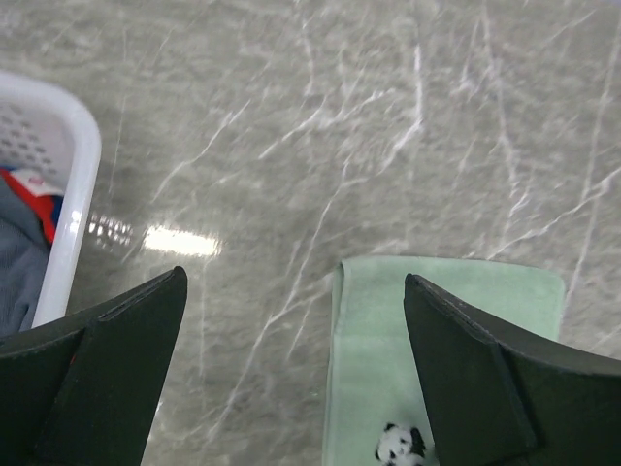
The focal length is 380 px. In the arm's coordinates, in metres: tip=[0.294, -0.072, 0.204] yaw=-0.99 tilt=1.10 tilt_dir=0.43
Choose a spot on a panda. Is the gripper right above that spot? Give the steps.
Panda: pixel (402, 446)
Where the gripper would land: (240, 296)
Error right in the image ≈ 0.151 m
Error up in the image ≈ -0.131 m
Image right, in the arm's axes = (cos(yaw), sin(yaw)) = (cos(-0.99), sin(-0.99)) = (0.549, -0.836)
Image up, in the arm's axes = (-sin(yaw), cos(yaw)) = (0.836, 0.549)
Move = error right * image right + error up * image up = 0.151 * (0.549, -0.836) + (-0.131) * (0.836, 0.549) = (-0.027, -0.198) m
Target = tip + move = (0.294, -0.072) + (-0.027, -0.198) = (0.267, -0.270) m
Length of the move = sqrt((-0.027)^2 + (-0.198)^2) = 0.200 m
Lined up (within 0.02 m)? 0.200 >= 0.02, so no
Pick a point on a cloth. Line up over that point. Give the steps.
Cloth: pixel (24, 252)
Where the gripper would land: (240, 296)
Error right in the image ≈ -0.145 m
Error up in the image ≈ 0.021 m
Image right, in the arm's axes = (cos(yaw), sin(yaw)) = (cos(-0.99), sin(-0.99)) = (0.549, -0.836)
Image up, in the arm's axes = (-sin(yaw), cos(yaw)) = (0.836, 0.549)
Move = error right * image right + error up * image up = -0.145 * (0.549, -0.836) + 0.021 * (0.836, 0.549) = (-0.062, 0.133) m
Target = tip + move = (0.294, -0.072) + (-0.062, 0.133) = (0.232, 0.061) m
Length of the move = sqrt((-0.062)^2 + 0.133^2) = 0.147 m
Lined up before the move (within 0.02 m)? 0.147 >= 0.02, so no
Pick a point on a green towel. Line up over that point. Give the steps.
Green towel: pixel (374, 387)
Where the gripper would land: (240, 296)
Error right in the image ≈ 0.126 m
Error up in the image ≈ -0.081 m
Image right, in the arm's axes = (cos(yaw), sin(yaw)) = (cos(-0.99), sin(-0.99)) = (0.549, -0.836)
Image up, in the arm's axes = (-sin(yaw), cos(yaw)) = (0.836, 0.549)
Move = error right * image right + error up * image up = 0.126 * (0.549, -0.836) + (-0.081) * (0.836, 0.549) = (0.001, -0.150) m
Target = tip + move = (0.294, -0.072) + (0.001, -0.150) = (0.295, -0.222) m
Length of the move = sqrt(0.001^2 + (-0.150)^2) = 0.150 m
Lined up before the move (within 0.02 m)? 0.150 >= 0.02, so no
